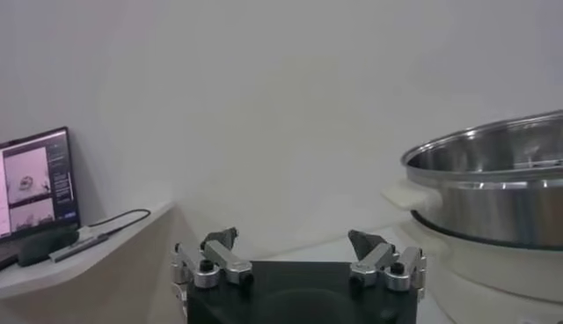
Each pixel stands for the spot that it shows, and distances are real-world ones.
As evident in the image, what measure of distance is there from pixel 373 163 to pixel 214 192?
39.4 cm

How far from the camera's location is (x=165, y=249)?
744mm

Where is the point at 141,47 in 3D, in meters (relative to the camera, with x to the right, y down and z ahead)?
(-0.338, -0.274, 0.684)

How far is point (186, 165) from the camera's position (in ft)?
2.340

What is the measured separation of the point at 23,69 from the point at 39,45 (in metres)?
0.074

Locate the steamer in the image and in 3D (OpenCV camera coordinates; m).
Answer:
(493,194), at (0.197, 0.029, 0.268)

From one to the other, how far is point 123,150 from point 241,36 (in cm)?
40.0

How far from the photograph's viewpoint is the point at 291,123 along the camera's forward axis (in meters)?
0.688

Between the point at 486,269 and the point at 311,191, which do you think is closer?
the point at 486,269

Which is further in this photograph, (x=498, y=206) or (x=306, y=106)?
(x=306, y=106)

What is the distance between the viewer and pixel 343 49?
65.8cm

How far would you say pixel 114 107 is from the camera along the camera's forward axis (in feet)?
2.309

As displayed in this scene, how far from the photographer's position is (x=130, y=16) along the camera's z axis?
2.220ft

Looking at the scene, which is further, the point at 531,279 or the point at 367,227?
the point at 367,227

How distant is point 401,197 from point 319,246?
0.397 metres

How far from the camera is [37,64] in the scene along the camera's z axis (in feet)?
2.300

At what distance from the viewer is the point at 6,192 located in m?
0.694

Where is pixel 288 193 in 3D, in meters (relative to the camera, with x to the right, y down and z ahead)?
(0.015, 0.073, 0.712)
